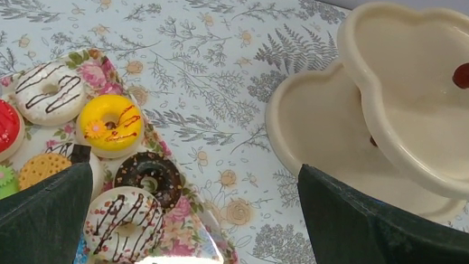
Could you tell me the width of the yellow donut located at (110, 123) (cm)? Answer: Approximately 7 cm.
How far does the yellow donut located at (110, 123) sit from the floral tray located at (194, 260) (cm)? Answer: Approximately 16 cm.
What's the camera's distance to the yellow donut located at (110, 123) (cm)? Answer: Approximately 36 cm.
